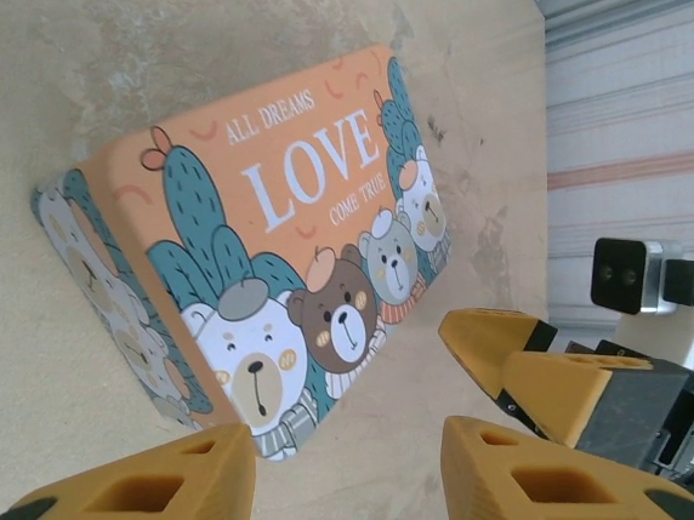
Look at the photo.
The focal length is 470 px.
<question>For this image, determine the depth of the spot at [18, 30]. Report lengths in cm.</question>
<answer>The z-distance from the camera to the spot at [18, 30] is 17.9 centimeters.</answer>
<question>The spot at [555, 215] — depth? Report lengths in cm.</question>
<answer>Seen from the camera, the spot at [555, 215] lies at a depth of 73.1 centimeters.</answer>
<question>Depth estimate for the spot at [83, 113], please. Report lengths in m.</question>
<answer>The distance between the lens and the spot at [83, 113] is 0.196 meters.</answer>
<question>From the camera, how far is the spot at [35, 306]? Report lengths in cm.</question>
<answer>The distance between the lens and the spot at [35, 306] is 17.9 centimeters.</answer>
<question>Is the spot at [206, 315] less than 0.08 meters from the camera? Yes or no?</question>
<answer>no</answer>
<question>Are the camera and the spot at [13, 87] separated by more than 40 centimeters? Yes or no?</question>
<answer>no</answer>
